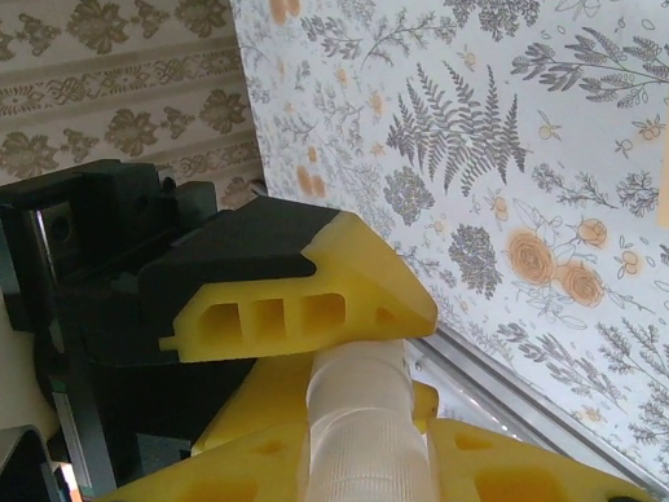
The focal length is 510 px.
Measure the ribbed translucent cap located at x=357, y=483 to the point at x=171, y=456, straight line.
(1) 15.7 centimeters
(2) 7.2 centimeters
2
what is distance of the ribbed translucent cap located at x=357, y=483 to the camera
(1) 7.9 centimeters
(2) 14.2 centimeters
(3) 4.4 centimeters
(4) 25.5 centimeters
1
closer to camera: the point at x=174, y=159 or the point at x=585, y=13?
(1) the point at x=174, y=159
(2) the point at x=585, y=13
2
